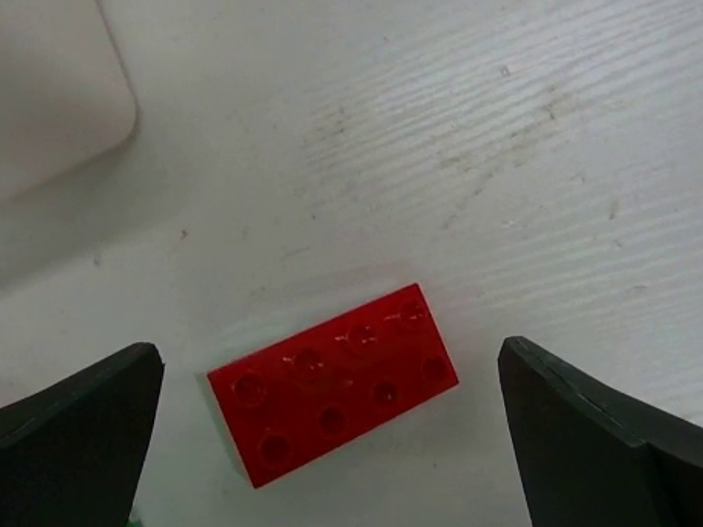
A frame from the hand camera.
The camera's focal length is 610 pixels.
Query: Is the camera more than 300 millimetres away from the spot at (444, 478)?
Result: no
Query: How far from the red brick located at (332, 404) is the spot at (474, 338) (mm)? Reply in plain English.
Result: Going straight from the spot at (474, 338) to the red brick located at (332, 404) covers 55 millimetres.
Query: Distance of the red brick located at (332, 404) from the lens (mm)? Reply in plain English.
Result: The red brick located at (332, 404) lies at roughly 154 millimetres from the camera.
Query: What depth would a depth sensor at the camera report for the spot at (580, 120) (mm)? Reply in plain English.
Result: The estimated depth of the spot at (580, 120) from the camera is 181 millimetres.
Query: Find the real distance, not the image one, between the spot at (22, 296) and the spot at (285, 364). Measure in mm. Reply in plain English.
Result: The 3D distance between the spot at (22, 296) and the spot at (285, 364) comes to 115 millimetres.
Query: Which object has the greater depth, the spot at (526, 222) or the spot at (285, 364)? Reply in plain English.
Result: Of the spot at (526, 222) and the spot at (285, 364), the camera is farther from the spot at (526, 222).
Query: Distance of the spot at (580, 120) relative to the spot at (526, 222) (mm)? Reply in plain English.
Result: The distance from the spot at (526, 222) to the spot at (580, 120) is 34 millimetres.
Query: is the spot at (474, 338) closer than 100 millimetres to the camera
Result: no
